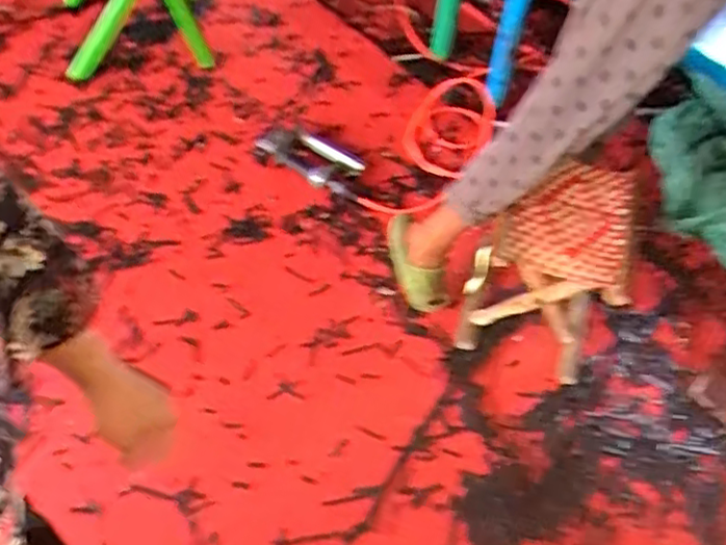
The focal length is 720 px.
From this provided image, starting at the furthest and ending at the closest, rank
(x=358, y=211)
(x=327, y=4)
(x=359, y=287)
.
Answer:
(x=327, y=4)
(x=358, y=211)
(x=359, y=287)

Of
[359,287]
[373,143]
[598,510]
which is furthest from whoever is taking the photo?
[373,143]

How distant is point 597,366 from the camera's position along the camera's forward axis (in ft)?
4.773

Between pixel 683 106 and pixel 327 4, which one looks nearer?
pixel 683 106

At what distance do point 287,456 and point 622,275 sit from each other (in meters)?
0.686

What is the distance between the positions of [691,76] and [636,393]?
655mm

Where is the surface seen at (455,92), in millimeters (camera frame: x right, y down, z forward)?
(219, -429, 1701)

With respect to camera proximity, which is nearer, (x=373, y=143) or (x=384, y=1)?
(x=373, y=143)

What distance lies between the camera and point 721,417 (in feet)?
4.566

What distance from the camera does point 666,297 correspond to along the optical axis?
1.526m

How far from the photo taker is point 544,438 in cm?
136.5

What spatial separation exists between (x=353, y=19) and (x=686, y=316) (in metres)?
1.512

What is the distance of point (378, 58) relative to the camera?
84.05 inches

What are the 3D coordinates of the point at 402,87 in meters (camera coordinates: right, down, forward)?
(0.105, -0.496, 1.922)

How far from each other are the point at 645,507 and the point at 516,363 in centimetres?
35.6

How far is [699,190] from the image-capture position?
1643mm

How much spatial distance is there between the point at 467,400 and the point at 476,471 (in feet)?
0.467

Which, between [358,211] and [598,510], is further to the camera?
[358,211]

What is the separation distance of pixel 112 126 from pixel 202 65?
0.322 meters

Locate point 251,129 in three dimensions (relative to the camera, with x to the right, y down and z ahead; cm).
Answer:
(-29.4, -37.6, 188.0)

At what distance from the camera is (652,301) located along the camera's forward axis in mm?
1629

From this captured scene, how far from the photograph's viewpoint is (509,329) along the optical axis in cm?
145.2

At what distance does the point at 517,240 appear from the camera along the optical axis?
48.55 inches
